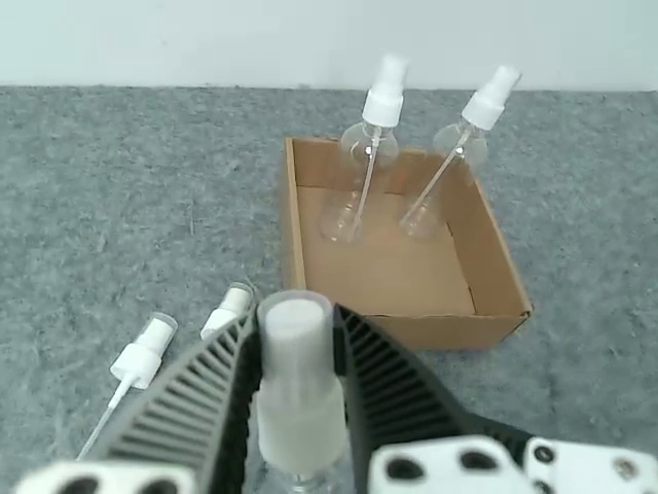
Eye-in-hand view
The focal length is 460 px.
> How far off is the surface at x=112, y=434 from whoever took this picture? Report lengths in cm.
8 cm
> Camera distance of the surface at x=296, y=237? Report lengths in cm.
30 cm
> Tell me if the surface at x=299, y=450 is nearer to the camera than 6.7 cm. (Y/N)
N
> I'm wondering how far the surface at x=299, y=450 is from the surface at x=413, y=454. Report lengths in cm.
7 cm
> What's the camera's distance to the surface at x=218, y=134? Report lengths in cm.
42 cm
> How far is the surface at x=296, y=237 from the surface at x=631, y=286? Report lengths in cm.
31 cm
